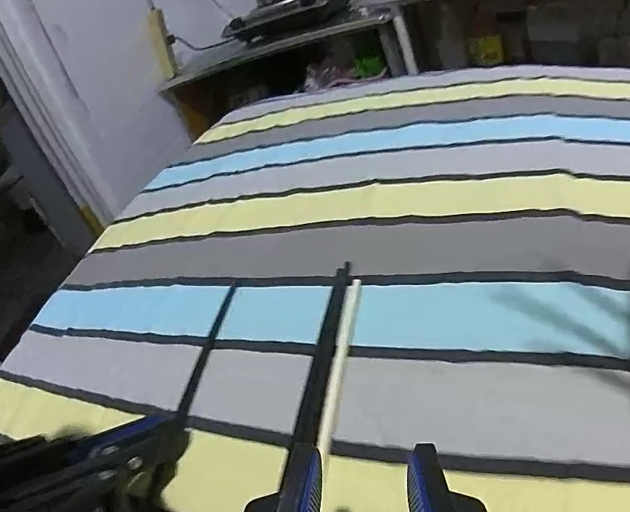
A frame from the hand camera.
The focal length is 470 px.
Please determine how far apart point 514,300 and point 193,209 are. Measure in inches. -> ~12.1 inches
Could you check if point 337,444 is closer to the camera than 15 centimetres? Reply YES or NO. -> NO
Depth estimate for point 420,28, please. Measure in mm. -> ~1243 millimetres
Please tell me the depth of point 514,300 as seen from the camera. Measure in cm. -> ~21.3 centimetres
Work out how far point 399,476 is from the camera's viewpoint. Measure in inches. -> ~6.5 inches
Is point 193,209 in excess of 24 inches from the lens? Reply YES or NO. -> NO
